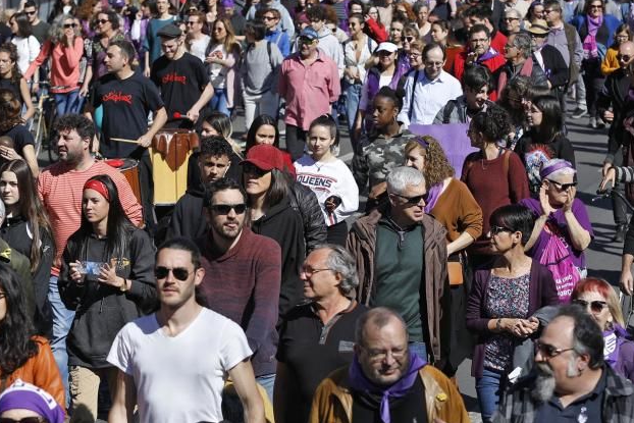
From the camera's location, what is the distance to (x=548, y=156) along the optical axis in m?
11.6

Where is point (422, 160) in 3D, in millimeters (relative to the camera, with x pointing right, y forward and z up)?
(544, 9796, 263)

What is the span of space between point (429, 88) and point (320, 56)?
218 centimetres

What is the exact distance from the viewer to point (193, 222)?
9.36 metres

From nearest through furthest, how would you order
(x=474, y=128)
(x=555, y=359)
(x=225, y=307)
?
(x=555, y=359)
(x=225, y=307)
(x=474, y=128)

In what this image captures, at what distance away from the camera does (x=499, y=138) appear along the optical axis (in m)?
10.5

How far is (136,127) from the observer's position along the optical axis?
14.1 m

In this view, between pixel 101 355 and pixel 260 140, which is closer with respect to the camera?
pixel 101 355

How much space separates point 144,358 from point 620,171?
5.88 m

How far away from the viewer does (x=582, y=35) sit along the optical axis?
2371 centimetres

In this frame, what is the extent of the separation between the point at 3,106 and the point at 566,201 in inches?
172

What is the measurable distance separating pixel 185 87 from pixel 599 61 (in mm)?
6060

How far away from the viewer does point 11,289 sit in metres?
7.30

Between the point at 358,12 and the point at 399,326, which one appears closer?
the point at 399,326

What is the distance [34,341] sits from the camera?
7336mm

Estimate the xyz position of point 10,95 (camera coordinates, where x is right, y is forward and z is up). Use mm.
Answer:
(-1966, 12274, 746)

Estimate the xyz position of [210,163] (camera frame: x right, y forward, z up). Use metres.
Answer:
(-0.55, 9.91, 0.25)

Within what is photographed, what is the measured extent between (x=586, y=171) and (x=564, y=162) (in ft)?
34.0

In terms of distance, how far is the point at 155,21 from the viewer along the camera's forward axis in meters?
21.6

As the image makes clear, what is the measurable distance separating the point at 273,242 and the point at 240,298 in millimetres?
303

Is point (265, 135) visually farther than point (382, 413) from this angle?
Yes

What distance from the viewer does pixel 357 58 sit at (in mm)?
18886

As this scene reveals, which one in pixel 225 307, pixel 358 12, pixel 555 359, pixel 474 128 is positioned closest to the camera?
pixel 555 359
